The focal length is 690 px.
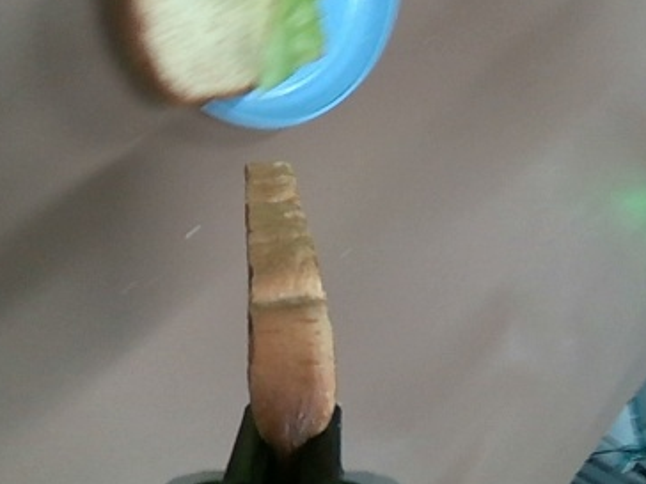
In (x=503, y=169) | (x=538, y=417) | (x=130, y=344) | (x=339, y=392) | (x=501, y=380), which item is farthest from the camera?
(x=538, y=417)

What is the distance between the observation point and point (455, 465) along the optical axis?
751 millimetres

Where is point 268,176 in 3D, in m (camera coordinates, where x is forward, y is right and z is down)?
(0.215, -0.017, -0.021)

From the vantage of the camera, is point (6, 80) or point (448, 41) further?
point (448, 41)

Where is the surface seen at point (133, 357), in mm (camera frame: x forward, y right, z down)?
(467, -126, 76)

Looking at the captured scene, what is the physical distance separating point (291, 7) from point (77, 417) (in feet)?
0.973

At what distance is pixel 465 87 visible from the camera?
0.595 m

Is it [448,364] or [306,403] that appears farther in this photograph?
[448,364]

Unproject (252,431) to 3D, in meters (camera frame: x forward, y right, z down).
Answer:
(0.149, -0.015, 0.040)

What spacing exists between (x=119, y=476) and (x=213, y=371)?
0.305 feet

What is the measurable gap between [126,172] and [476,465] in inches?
21.35

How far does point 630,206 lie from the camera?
0.846 meters

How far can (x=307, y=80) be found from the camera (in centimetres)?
47.1

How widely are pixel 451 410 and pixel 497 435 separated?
0.345ft

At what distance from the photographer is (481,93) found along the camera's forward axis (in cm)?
61.1

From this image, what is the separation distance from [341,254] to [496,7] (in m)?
0.259

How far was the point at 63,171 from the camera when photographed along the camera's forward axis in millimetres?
401

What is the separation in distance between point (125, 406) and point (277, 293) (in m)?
0.359

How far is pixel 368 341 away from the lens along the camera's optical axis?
609mm

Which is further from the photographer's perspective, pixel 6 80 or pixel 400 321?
pixel 400 321

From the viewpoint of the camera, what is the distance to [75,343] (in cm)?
43.9

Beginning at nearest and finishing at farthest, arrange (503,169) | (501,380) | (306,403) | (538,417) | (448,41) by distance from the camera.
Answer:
(306,403) < (448,41) < (503,169) < (501,380) < (538,417)

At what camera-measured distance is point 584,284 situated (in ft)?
2.701
